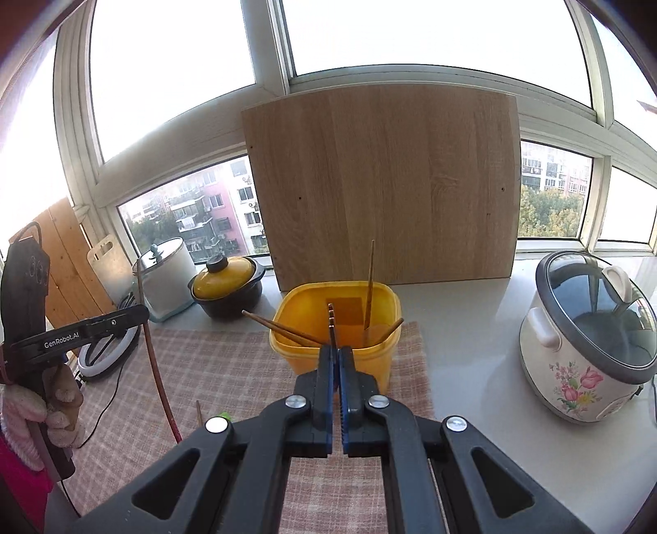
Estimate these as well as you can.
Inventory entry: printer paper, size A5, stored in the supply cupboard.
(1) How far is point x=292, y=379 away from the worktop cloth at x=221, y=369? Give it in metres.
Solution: 0.142 m
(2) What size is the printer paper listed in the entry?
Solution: A5
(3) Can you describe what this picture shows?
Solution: A black gripper reaches toward a yellow container holding thin brown sticks on a counter by the windows, with pots and wooden boards around it.
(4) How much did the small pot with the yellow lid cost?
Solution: The photo doesn't show what the pot cost, so I can't tell.
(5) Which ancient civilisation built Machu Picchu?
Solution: The Inca
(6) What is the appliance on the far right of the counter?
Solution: A white cooker with a glass lid
